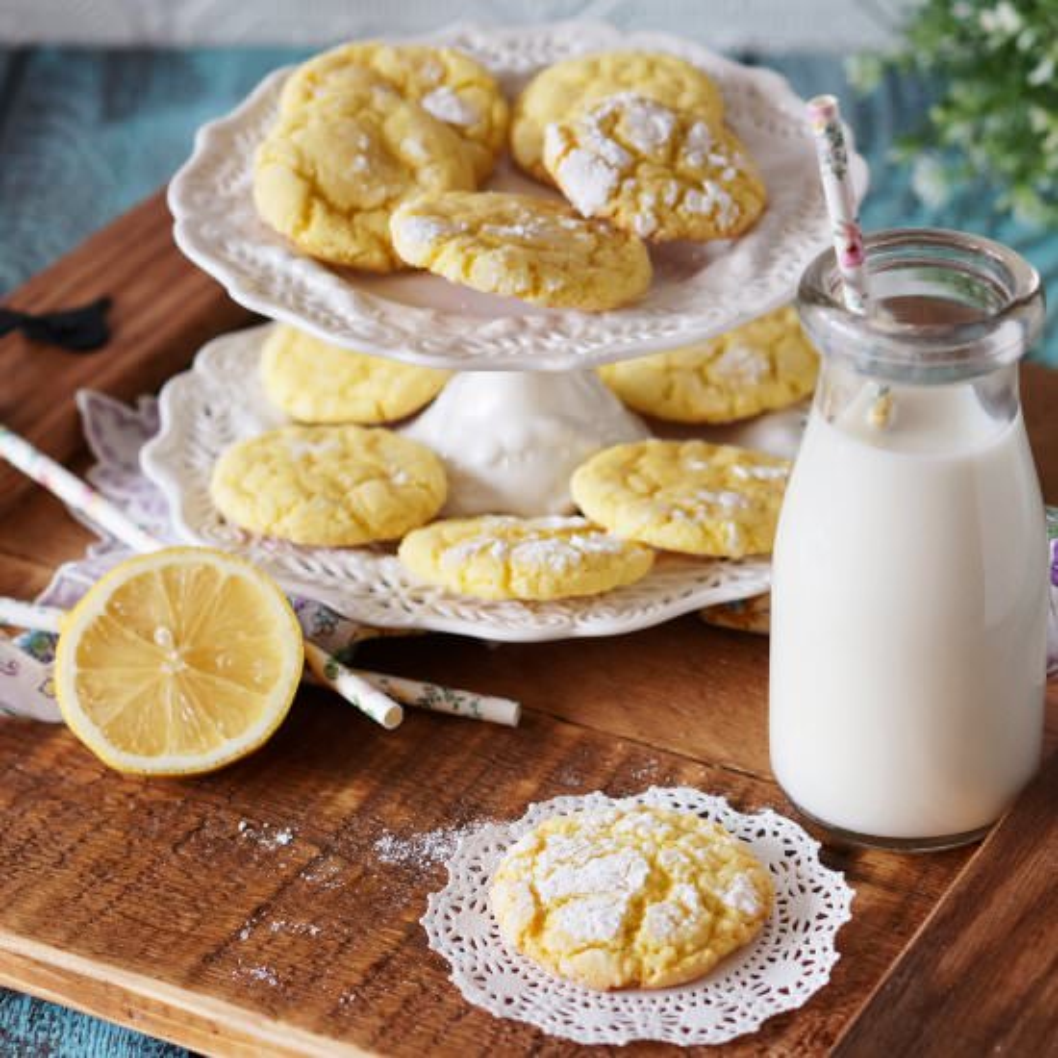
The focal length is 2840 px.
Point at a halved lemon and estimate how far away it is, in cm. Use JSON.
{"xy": [177, 662], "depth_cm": 77.5}
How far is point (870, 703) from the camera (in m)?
0.715
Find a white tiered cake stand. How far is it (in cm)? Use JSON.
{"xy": [489, 347], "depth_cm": 79.6}
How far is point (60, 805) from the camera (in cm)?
77.2
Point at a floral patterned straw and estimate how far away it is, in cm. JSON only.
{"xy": [839, 199], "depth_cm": 66.9}
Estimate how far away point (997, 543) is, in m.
0.697
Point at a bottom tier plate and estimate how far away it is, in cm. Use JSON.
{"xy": [377, 570], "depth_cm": 83.4}
